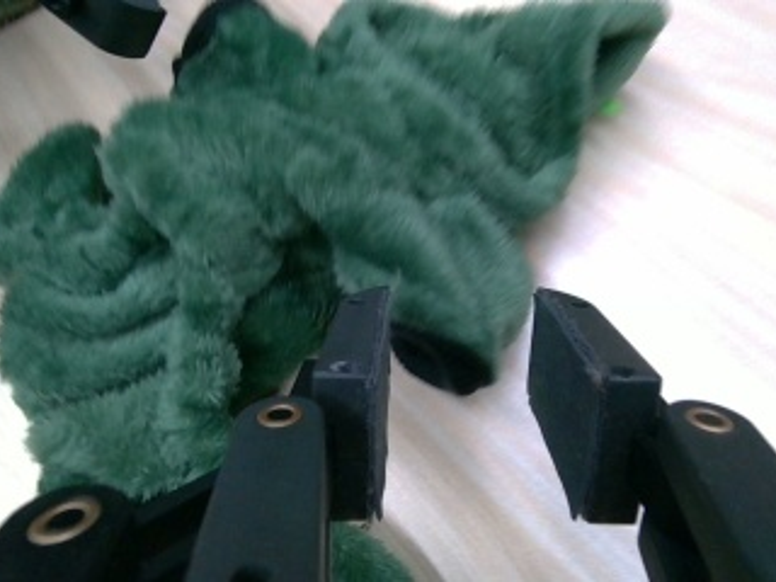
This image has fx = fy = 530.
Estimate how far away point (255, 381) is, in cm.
15.8
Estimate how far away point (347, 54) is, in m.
0.187
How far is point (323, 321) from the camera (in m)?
0.161
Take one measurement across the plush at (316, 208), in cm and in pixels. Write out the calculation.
Real size ≈ 18.6 cm
Endpoints: (1, 312), (584, 121)
Size in the image = √((584 - 1)² + (312 - 121)²) = 613 px
